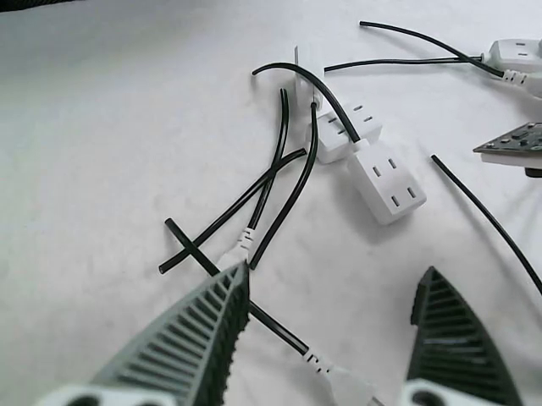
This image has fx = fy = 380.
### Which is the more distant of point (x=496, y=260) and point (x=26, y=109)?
Point (x=26, y=109).

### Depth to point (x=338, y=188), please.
Roughly 23.0 cm.

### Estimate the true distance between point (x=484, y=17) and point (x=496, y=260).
Roughly 19.9 cm.

